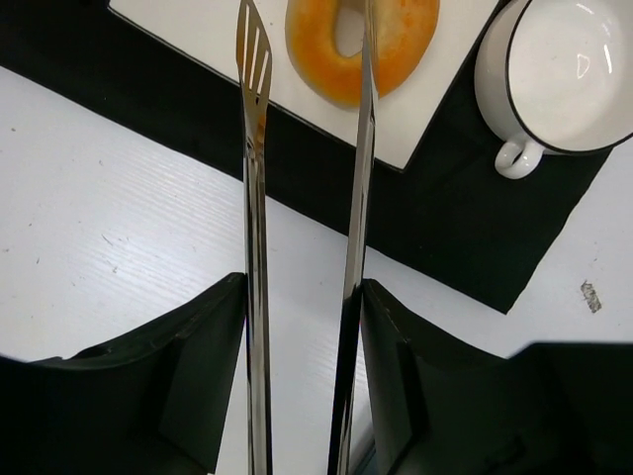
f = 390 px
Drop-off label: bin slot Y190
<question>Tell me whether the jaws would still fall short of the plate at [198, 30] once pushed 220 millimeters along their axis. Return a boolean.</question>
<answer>False</answer>
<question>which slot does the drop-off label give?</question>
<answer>slot Y190</answer>
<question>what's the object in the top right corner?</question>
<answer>a white cup with a dark rim</answer>
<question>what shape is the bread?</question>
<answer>It's a ring with a hole in the middle.</answer>
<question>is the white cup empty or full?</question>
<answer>It looks empty.</answer>
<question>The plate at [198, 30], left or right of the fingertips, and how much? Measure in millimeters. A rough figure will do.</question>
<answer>Left by 69 millimeters</answer>
